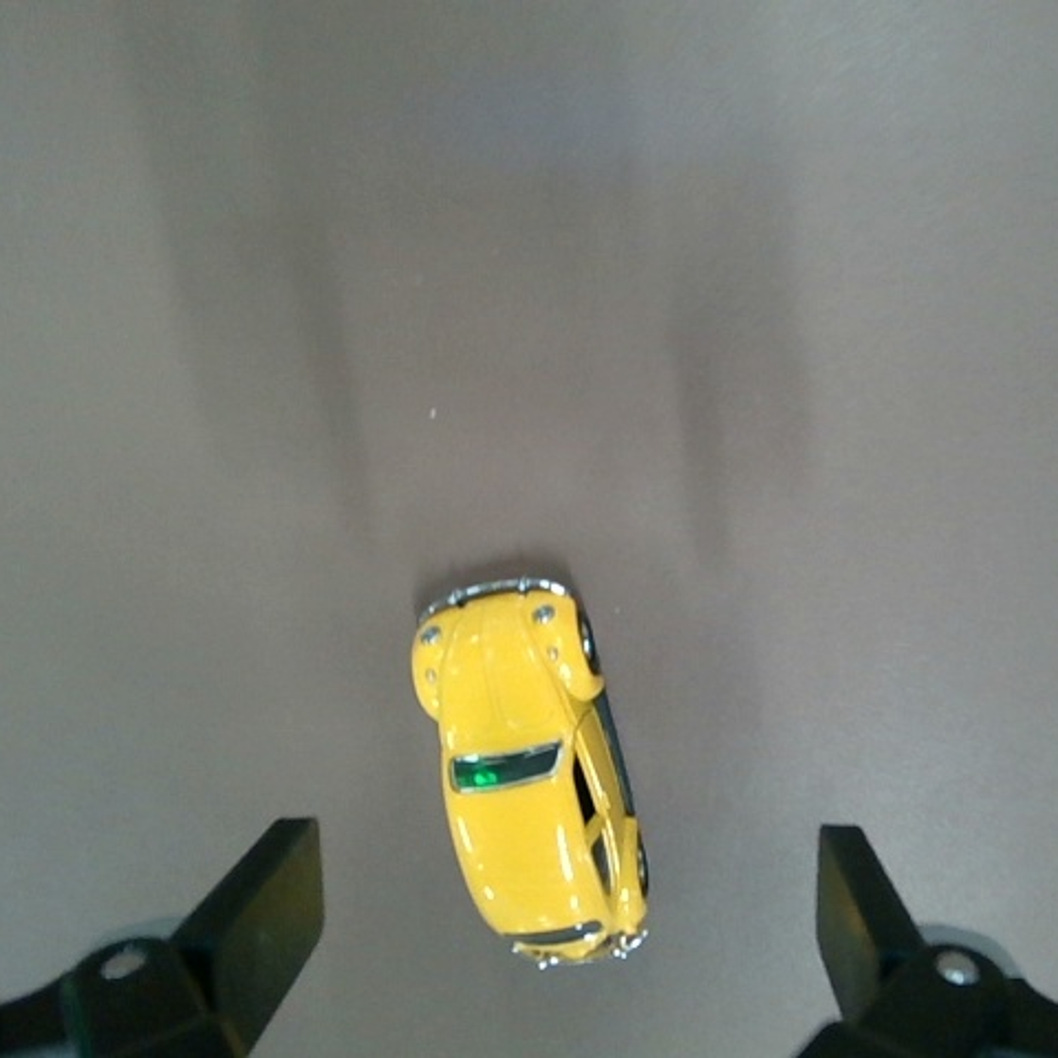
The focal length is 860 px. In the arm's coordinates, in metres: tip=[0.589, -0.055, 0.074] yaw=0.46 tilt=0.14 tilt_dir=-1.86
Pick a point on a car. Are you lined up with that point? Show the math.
Car: at (527, 770)
Going straight down, the gripper lands at: (617, 688)
Offset right in the picture ~ -0.019 m
Offset up in the picture ~ -0.007 m
Picture right, in the arm's axes = (cos(yaw), sin(yaw)) = (cos(0.46), sin(0.46)) = (0.896, 0.444)
Picture up, in the arm's axes = (-sin(yaw), cos(yaw)) = (-0.444, 0.896)
Move = offset right * picture right + offset up * picture up = -0.019 * (0.896, 0.444) + (-0.007) * (-0.444, 0.896) = (-0.014, -0.015) m
New position = tip + move = (0.589, -0.055) + (-0.014, -0.015) = (0.575, -0.070) m
Distance to move = sqrt((-0.014)**2 + (-0.015)**2) = 0.021 m
Lined up (within 0.02 m)? 0.021 >= 0.02, so no
